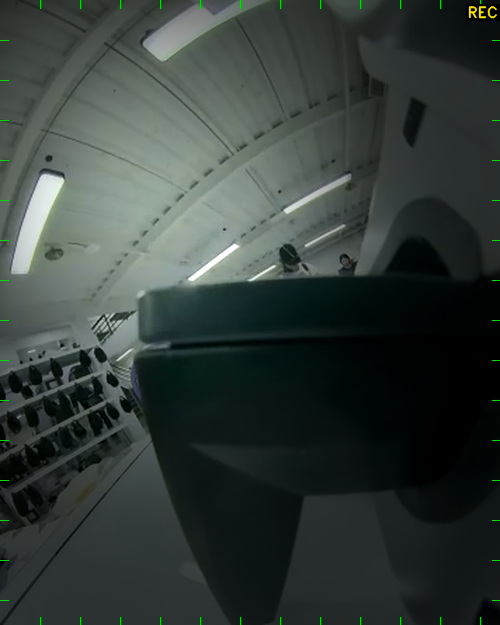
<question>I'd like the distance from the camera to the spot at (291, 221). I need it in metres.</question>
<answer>4.93 m</answer>
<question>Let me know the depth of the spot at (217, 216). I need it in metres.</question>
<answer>3.63 m</answer>
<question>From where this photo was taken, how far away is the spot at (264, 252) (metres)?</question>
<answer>6.01 m</answer>
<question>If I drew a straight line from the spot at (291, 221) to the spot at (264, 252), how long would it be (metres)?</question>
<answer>1.29 m</answer>
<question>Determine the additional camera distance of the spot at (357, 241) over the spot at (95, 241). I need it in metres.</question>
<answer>2.80 m</answer>
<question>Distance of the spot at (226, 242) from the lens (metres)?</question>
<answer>4.66 m</answer>
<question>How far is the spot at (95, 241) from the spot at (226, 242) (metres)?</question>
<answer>2.66 m</answer>
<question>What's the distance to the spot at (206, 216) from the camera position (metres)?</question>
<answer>3.47 m</answer>
